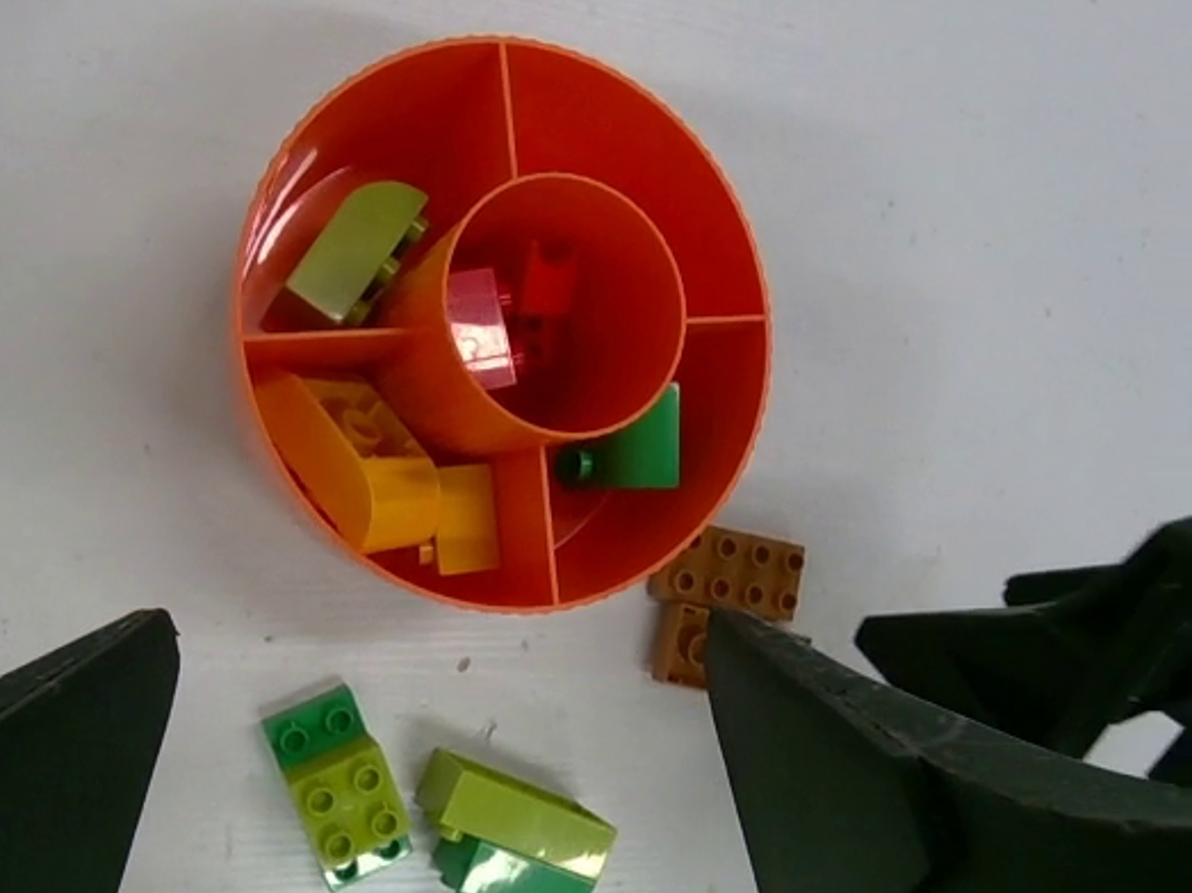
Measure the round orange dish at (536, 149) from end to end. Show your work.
True size ≈ 14.7 cm
Edges: (374, 67), (632, 583)
Size in the image = √((632 - 374)² + (583 - 67)²) = 577 px
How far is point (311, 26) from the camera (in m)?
0.304
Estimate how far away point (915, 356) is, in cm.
39.0
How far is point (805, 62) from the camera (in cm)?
37.0
